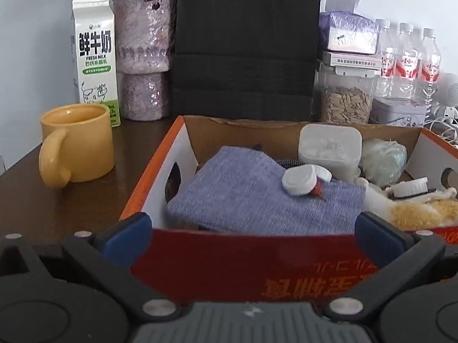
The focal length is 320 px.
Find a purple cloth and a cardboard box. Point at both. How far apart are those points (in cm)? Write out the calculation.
Purple cloth: at (256, 193), depth ≈ 24.2 cm
Cardboard box: at (247, 261), depth ≈ 18.2 cm
Offset in the image plane ≈ 3.2 cm
Depth offset = 24.2 - 18.2 = 6.0 cm
Distance = sqrt(offset in the image plane^2 + depth offset^2) = sqrt(3.2^2 + 6.0^2) = 6.8 cm
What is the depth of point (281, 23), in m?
0.537
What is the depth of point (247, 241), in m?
0.175
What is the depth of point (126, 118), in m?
0.595
